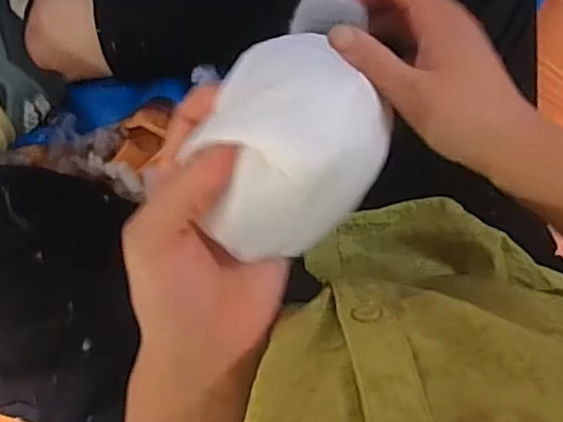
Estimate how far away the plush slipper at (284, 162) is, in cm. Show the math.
Edge pixels: (202, 230), (363, 75)
Real span parallel to the image plane ≈ 10.6 cm
Span in the image = √((363 − 202)² + (230 − 75)²) = 223 px
Focal length ≈ 600 px
Depth = focal length × real span / span in the image = 600 × 10.6 / 223 = 28.5 cm
